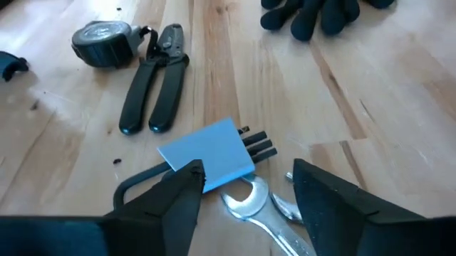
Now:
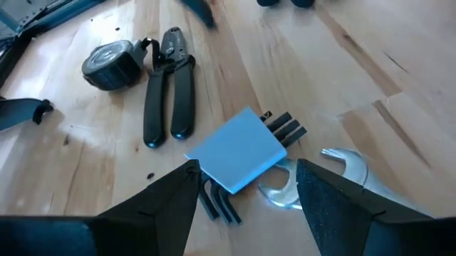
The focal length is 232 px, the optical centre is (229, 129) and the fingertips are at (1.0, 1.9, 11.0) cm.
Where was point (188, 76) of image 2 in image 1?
[179, 74]
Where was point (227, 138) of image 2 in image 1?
[203, 141]
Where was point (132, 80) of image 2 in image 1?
[121, 62]
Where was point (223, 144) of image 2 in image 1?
[197, 146]
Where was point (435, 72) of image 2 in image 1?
[396, 129]
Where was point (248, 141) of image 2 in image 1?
[221, 149]
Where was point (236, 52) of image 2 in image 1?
[229, 63]
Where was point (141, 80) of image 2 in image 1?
[131, 66]
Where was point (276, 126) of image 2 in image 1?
[250, 141]
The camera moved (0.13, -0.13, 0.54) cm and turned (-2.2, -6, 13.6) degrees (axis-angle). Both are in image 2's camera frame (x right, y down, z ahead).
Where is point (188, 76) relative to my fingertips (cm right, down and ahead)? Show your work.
Same point in image 1: (179, 74)
Lens distortion: small
With the camera's turn undone = (179, 74) rotated by (2.2, 6, -13.6) degrees = (191, 76)
Shift in x = 191 - 188 = 3 px, too small to triangulate
Estimated depth ≈ 21.5 cm
Right of the camera = (x - centre x) · depth / focal length = (188 - 229) · 21.5 / 232 = -3.8 cm
Down from the camera = (y - centre y) · depth / focal length = (76 - 129) · 21.5 / 232 = -4.9 cm
From the fingertips = (right, down, depth) - fingertips = (-3.8, -4.9, 21.5) - (1.0, 1.9, 11.0) = (-4.8, -6.8, 10.5) cm
Between the fingers? no
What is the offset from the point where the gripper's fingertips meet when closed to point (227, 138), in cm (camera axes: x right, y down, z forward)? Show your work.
Same point in image 1: (203, 141)
Lens distortion: small
With the camera's turn undone = (203, 141) rotated by (2.2, 6, -13.6) degrees = (230, 135)
Shift in x = 230 - 227 = 3 px, too small to triangulate
Estimated depth ≈ 15.0 cm
Right of the camera = (x - centre x) · depth / focal length = (227 - 229) · 15.0 / 232 = -0.1 cm
Down from the camera = (y - centre y) · depth / focal length = (138 - 129) · 15.0 / 232 = 0.6 cm
From the fingertips = (right, down, depth) - fingertips = (-0.1, 0.6, 15.0) - (1.0, 1.9, 11.0) = (-1.1, -1.3, 4.0) cm
Between the fingers? no
